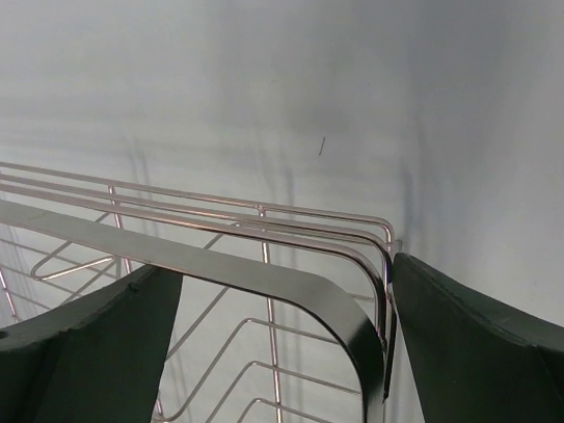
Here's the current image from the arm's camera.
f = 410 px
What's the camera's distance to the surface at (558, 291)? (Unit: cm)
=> 17.8
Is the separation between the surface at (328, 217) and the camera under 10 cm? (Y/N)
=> N
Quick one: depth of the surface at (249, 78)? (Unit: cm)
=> 21.7
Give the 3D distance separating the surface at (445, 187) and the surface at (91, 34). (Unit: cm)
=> 23.5
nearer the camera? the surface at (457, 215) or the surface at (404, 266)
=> surface at (404, 266)
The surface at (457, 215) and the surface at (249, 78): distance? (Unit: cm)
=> 12.7
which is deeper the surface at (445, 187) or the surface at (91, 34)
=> surface at (91, 34)
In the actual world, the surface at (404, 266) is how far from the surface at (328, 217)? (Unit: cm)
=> 9.2
